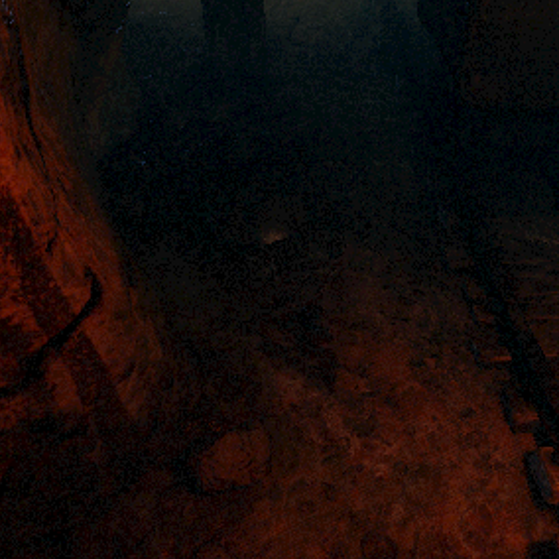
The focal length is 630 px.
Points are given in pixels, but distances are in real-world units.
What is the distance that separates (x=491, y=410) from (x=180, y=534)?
146 cm

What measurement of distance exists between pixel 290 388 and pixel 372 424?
0.42 metres

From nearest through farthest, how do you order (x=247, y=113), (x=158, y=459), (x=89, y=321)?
(x=89, y=321) → (x=158, y=459) → (x=247, y=113)

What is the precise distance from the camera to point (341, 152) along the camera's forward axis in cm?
448

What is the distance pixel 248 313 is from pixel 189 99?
9.16ft

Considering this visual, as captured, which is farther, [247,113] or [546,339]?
[247,113]

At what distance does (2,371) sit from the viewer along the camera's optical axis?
2121mm

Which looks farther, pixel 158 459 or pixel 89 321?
pixel 158 459

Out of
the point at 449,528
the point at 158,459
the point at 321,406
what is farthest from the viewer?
the point at 321,406

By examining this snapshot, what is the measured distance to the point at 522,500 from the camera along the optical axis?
2610 mm

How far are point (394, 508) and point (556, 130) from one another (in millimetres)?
2857

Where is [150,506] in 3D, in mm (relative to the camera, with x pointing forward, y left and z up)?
(2605, 486, -883)

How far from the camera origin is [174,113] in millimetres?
5143

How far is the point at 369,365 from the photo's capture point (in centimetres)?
312

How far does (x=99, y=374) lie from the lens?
93.7 inches

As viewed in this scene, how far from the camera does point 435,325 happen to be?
11.0 feet

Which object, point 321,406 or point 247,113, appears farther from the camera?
point 247,113

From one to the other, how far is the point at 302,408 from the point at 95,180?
1824 millimetres

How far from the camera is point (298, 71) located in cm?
594

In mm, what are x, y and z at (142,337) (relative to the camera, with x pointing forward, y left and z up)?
(2555, 516, -218)

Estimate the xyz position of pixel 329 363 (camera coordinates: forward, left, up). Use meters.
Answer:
(3.17, -0.27, -0.41)

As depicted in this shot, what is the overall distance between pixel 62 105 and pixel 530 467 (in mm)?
2826

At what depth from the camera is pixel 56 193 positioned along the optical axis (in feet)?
7.79
